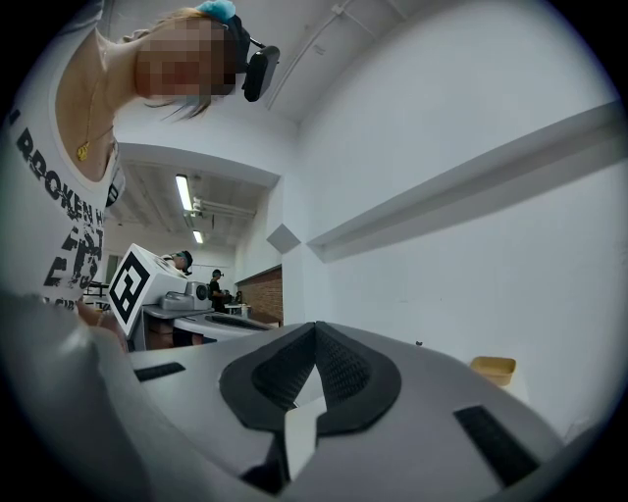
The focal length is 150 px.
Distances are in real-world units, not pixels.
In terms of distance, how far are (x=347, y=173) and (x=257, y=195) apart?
3.002 meters

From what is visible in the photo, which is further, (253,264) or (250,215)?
(250,215)

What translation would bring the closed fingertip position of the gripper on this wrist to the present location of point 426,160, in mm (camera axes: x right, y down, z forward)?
(453, -416, 361)

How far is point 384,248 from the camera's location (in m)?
0.773

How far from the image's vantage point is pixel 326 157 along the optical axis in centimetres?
106.7

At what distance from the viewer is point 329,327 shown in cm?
9.5

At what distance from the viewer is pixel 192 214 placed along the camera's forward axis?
9.734 feet

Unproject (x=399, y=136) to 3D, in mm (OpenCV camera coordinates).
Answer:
(406, -552, 564)

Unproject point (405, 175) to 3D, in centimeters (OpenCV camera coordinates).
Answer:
(38.5, -32.2, 54.6)

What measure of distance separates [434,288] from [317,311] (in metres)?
0.783

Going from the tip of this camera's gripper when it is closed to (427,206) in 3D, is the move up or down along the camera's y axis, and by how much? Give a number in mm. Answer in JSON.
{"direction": "up", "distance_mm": 257}

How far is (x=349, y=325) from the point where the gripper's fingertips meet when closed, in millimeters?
927

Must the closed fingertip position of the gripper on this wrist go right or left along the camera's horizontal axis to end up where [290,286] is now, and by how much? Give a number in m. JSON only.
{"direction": "left", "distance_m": 0.216}

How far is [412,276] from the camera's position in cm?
62.5

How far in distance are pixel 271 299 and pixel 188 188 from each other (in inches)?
107.60

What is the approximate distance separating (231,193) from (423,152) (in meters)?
3.645

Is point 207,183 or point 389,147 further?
point 207,183

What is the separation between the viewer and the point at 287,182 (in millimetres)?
1256

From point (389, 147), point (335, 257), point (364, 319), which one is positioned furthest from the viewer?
point (335, 257)

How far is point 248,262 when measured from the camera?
333.6cm

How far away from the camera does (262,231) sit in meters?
2.567

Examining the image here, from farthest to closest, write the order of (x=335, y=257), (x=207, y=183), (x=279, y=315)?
(x=207, y=183) > (x=279, y=315) > (x=335, y=257)

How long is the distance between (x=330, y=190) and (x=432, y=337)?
3.329ft

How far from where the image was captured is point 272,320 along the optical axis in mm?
1948

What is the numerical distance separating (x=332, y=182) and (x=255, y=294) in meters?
3.033

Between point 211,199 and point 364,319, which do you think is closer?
point 364,319

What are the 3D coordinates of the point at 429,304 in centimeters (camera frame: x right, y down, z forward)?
(49.6, 24.4, 53.9)
